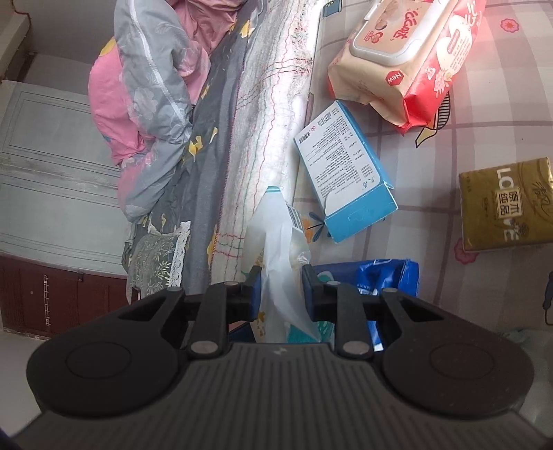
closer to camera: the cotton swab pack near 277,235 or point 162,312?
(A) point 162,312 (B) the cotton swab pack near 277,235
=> A
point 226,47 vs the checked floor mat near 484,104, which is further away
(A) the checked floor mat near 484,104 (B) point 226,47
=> B
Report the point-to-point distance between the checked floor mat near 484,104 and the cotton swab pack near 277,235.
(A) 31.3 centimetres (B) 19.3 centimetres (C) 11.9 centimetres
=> B
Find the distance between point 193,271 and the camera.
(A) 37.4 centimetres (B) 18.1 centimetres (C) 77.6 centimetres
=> A
